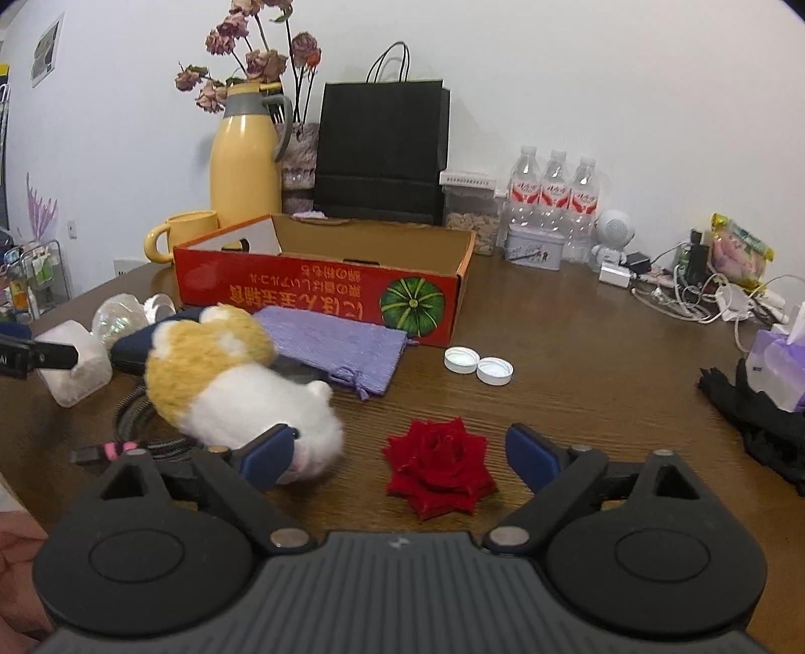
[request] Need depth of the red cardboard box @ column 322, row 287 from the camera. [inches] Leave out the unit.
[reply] 14
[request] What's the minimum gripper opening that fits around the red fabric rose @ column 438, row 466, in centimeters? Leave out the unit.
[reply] 5
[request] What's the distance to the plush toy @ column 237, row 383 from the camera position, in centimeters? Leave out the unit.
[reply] 17
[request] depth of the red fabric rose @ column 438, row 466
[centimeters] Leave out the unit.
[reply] 18
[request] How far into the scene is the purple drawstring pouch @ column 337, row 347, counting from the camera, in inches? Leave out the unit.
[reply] 12
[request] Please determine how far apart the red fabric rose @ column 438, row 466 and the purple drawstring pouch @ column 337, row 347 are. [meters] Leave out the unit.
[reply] 0.15
